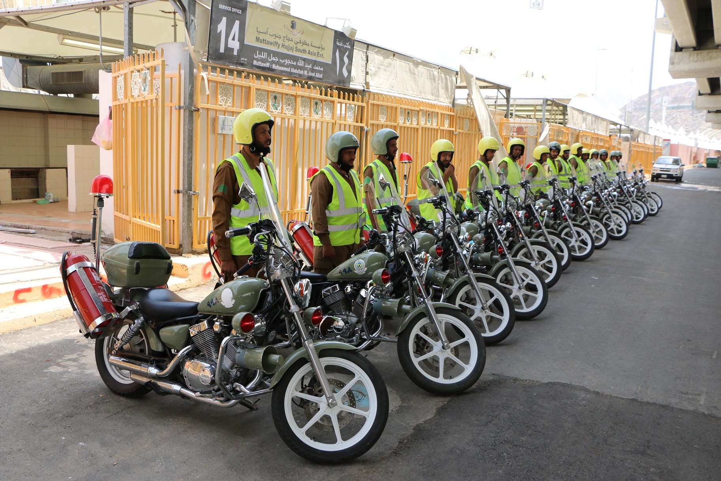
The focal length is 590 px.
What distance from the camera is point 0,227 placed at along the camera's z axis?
1016 cm

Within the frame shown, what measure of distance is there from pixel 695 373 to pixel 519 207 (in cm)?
361

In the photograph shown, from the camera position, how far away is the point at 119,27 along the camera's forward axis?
11.6m

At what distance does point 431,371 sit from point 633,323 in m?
3.12

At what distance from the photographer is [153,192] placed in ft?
25.7

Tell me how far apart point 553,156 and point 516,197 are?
3731mm

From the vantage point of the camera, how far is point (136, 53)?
14094 mm

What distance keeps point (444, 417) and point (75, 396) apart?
8.41 ft

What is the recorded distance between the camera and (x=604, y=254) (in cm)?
1065

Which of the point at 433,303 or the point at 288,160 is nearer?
the point at 433,303

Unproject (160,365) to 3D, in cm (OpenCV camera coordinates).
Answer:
(-128, 80, 380)

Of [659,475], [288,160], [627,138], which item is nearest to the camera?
[659,475]

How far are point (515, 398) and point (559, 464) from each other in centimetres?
94

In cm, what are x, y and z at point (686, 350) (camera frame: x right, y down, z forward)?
(304, 102, 552)

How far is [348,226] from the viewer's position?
512 centimetres

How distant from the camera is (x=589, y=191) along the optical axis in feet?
38.8

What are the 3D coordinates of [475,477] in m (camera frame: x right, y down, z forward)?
(0.62, 1.28, 3.21)

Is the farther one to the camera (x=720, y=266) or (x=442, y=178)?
(x=720, y=266)

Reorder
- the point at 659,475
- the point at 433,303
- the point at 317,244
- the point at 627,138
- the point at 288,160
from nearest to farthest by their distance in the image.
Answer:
the point at 659,475, the point at 433,303, the point at 317,244, the point at 288,160, the point at 627,138

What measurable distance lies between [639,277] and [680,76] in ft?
49.6

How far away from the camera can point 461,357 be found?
4.44m

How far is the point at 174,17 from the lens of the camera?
32.2 feet

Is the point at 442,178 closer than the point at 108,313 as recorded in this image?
No
